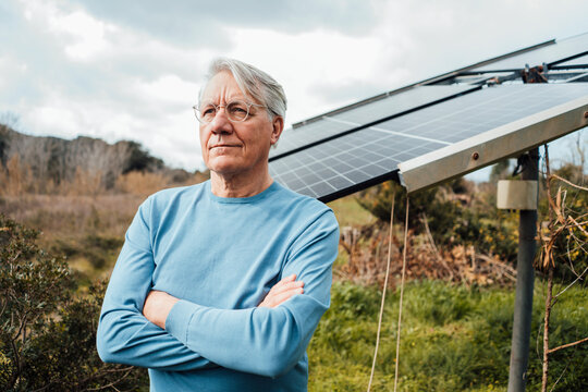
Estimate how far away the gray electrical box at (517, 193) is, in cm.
336.3
